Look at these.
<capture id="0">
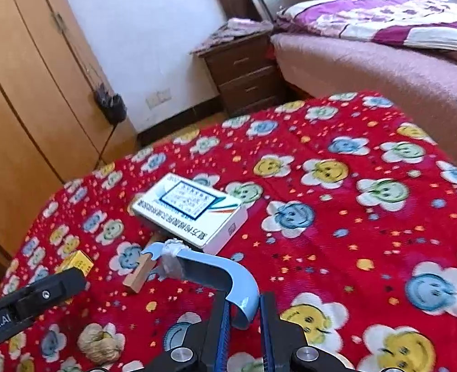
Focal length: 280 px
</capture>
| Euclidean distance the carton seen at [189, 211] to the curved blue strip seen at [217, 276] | 4 in |
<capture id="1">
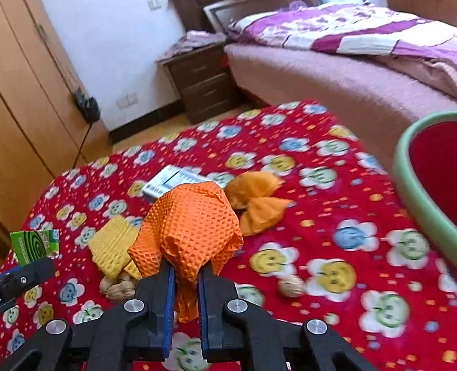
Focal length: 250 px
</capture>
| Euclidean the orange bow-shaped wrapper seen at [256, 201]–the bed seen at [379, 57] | 35 in |
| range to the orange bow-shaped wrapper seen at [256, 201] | 9 in |
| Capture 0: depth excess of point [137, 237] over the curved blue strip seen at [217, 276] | 5 in |
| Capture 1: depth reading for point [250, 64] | 52 in |
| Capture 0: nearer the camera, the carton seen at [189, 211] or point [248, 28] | the carton seen at [189, 211] |
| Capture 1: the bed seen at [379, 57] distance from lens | 29 in |
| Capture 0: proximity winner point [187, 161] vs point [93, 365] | point [93, 365] |
